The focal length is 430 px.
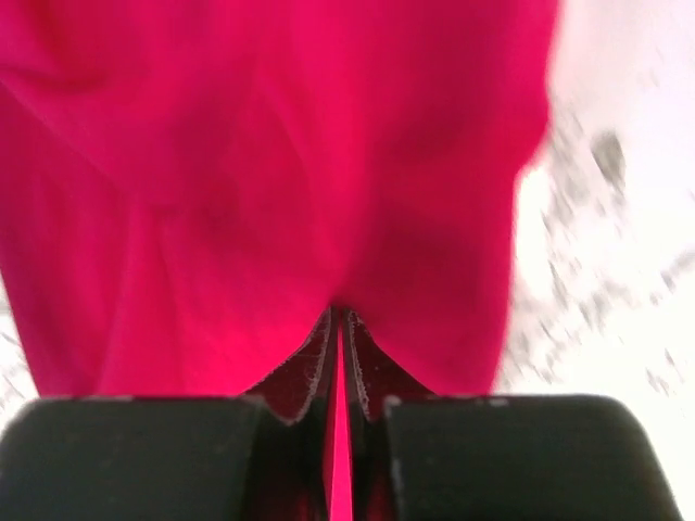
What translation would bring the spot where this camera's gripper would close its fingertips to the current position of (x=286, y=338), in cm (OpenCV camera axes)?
(-2.0, 0.8, 1.0)

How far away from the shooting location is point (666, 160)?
0.115 metres

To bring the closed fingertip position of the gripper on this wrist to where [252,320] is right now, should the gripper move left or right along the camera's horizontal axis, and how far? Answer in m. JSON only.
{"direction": "left", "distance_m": 0.033}

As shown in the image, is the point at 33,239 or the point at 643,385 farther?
the point at 33,239

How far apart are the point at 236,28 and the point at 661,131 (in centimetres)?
12.2

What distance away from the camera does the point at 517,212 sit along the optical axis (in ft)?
0.420

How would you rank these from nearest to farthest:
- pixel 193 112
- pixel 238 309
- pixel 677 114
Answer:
pixel 677 114
pixel 193 112
pixel 238 309

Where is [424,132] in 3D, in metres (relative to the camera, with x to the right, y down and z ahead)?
(0.023, -0.037, 0.122)

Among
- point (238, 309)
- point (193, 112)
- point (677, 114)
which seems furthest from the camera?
point (238, 309)

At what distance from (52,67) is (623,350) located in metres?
0.208

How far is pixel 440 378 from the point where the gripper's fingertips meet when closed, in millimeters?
41

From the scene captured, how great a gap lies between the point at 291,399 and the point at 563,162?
3.94 inches

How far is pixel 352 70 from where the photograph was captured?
12.0 centimetres

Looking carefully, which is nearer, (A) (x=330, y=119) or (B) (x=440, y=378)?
(A) (x=330, y=119)

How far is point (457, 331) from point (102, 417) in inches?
4.88

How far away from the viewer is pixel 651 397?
0.462 ft

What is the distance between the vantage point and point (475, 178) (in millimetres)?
124

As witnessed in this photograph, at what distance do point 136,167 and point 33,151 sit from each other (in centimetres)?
4.6

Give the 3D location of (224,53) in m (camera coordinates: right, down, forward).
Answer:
(-0.036, -0.062, 0.126)

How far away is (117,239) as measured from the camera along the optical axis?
0.160 metres

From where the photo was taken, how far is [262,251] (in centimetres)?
14.8

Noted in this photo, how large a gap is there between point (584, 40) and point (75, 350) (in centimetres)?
21.8

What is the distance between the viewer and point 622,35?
0.107 metres

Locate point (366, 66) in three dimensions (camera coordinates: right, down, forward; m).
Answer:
(0.006, -0.055, 0.119)

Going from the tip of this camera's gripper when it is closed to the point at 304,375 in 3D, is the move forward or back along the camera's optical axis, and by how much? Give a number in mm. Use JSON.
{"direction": "back", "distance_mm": 60}

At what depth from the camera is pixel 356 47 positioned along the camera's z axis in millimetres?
117

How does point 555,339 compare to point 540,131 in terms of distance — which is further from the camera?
point 555,339
